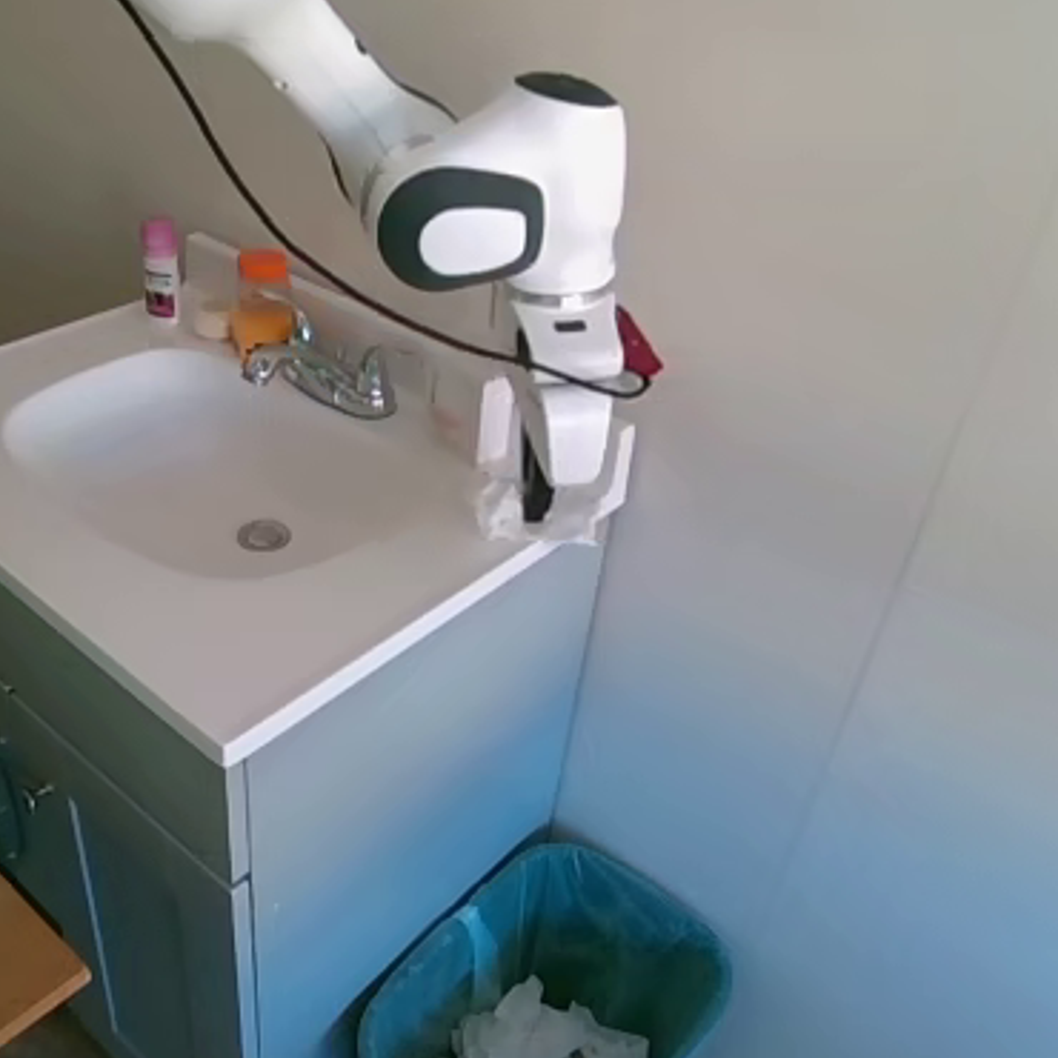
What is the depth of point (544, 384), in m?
0.76
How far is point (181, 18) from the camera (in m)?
0.61
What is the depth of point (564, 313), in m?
0.77
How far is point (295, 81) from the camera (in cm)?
74.0
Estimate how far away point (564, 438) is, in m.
0.77
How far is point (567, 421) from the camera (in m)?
0.76
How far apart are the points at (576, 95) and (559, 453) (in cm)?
23.1
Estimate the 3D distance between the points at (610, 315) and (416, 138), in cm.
17.9
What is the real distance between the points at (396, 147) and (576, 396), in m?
0.20
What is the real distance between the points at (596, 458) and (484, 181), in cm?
20.6
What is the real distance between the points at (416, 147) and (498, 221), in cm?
7.3
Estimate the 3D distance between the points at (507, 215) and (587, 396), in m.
0.14
